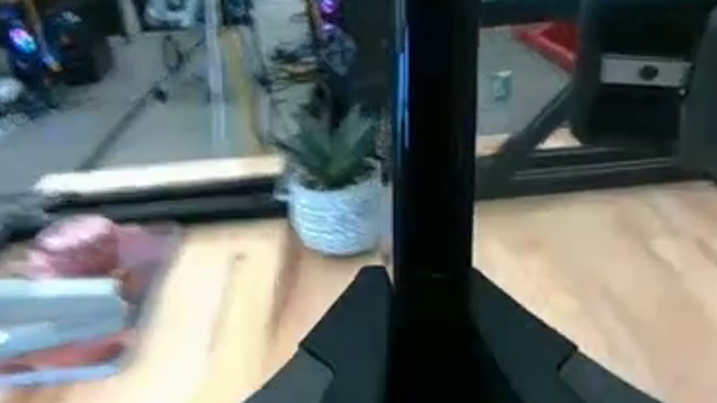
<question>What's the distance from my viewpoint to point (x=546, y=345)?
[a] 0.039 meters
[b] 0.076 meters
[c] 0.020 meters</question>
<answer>[b]</answer>
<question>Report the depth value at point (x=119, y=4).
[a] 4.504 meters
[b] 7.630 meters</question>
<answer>[a]</answer>
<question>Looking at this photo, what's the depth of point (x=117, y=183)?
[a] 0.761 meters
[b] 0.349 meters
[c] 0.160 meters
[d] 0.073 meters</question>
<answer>[a]</answer>
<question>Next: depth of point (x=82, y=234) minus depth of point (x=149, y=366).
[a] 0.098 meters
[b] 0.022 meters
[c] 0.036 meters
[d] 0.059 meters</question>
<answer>[a]</answer>
